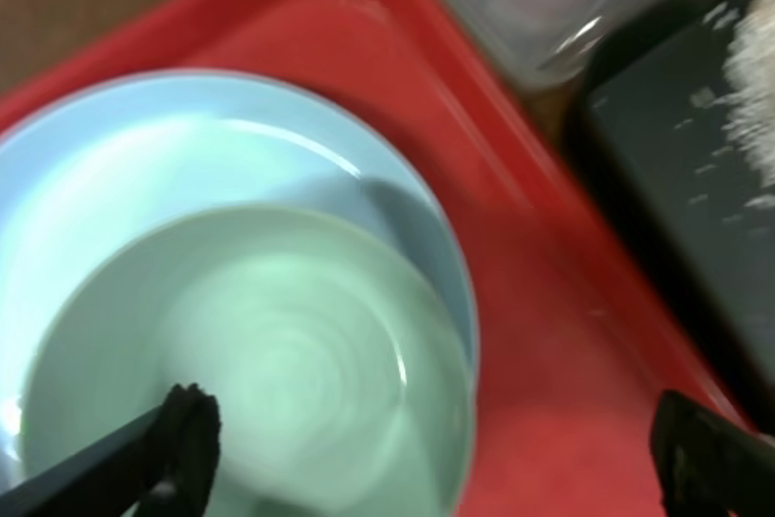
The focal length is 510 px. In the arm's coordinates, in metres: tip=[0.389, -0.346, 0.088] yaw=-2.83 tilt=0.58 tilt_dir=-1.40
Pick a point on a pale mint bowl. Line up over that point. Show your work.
Pale mint bowl: at (281, 331)
Where the gripper would land: (411, 362)
Gap right in the picture ≈ -0.046 m
Gap up in the picture ≈ 0.010 m
Picture right, in the arm's axes = (cos(yaw), sin(yaw)) = (cos(-2.83), sin(-2.83)) = (-0.952, -0.307)
Picture up, in the arm's axes = (-sin(yaw), cos(yaw)) = (0.307, -0.952)
Move = gap right * picture right + gap up * picture up = -0.046 * (-0.952, -0.307) + 0.010 * (0.307, -0.952) = (0.047, 0.005) m
Target = tip + move = (0.389, -0.346) + (0.047, 0.005) = (0.436, -0.341) m
Distance to move = sqrt(0.047^2 + 0.005^2) = 0.047 m
Lined up before the move (within 0.02 m)? 0.047 >= 0.02, so no
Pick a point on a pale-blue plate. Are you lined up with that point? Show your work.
Pale-blue plate: at (126, 131)
Where the gripper would land: (411, 362)
Gap right in the picture ≈ -0.101 m
Gap up in the picture ≈ 0.080 m
Picture right, in the arm's axes = (cos(yaw), sin(yaw)) = (cos(-2.83), sin(-2.83)) = (-0.952, -0.307)
Picture up, in the arm's axes = (-sin(yaw), cos(yaw)) = (0.307, -0.952)
Move = gap right * picture right + gap up * picture up = -0.101 * (-0.952, -0.307) + 0.080 * (0.307, -0.952) = (0.121, -0.045) m
Target = tip + move = (0.389, -0.346) + (0.121, -0.045) = (0.510, -0.391) m
Distance to move = sqrt(0.121^2 + (-0.045)^2) = 0.129 m
Lined up (within 0.02 m)? 0.129 >= 0.02, so no
